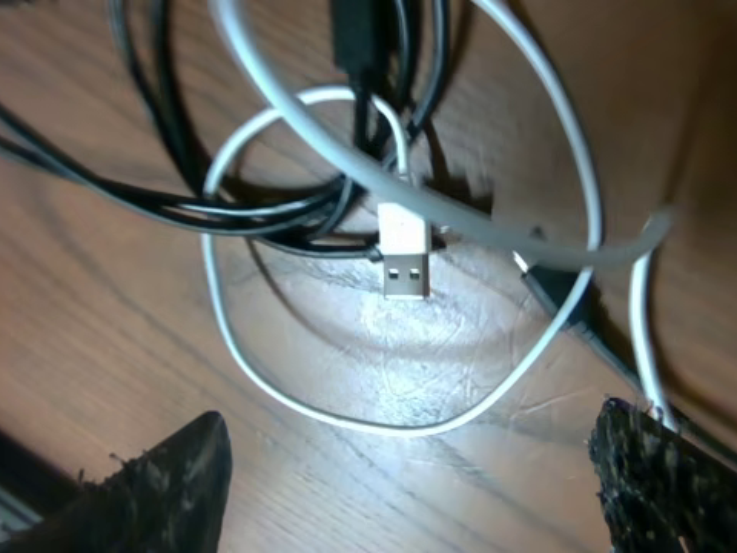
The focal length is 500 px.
I'm wondering how far pixel [218, 180] is from pixel [585, 435]. [millimeters] Use a full sentence.

A string stretched from pixel [585, 435] to pixel [218, 180] would measure 146 millimeters.

I'm trying to figure out if pixel [556, 483] or pixel [418, 501] is closer to the camera. Which? Use a full sentence.

When pixel [556, 483] and pixel [418, 501] are compared by distance to the camera, the closer is pixel [556, 483].

Check if pixel [177, 357] is closer to camera than pixel [218, 180]. True or false?

false

Verify: pixel [719, 245] has smaller depth from the camera than pixel [447, 297]. True or false?

true

What's the distance from my viewpoint to pixel [585, 435]? [millimeters] Use a full sentence.

Relative to the camera, pixel [585, 435] sits at a depth of 153 millimeters.

How far are pixel [418, 501] and pixel [556, 483] from each other? [millimeters] Use a full sentence.

The actual distance between pixel [418, 501] and pixel [556, 483] is close to 53 millimeters.

How far does pixel [447, 297] sit from pixel [719, 245]? [millimeters] Use a full sentence.

Measured point to point, pixel [719, 245] and pixel [447, 297] are 75 millimeters apart.

